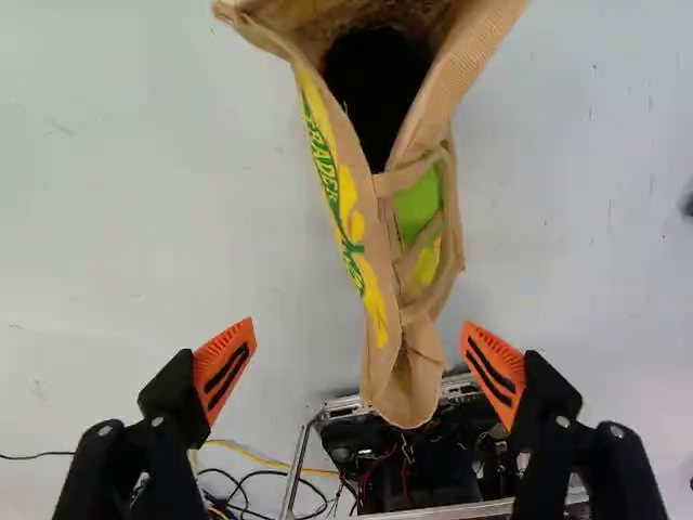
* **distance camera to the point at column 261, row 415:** 80.9 cm.
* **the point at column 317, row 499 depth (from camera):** 101.1 cm.
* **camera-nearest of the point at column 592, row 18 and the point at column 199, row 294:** The point at column 592, row 18.
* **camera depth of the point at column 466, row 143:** 45.4 cm.
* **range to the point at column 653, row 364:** 65.3 cm.
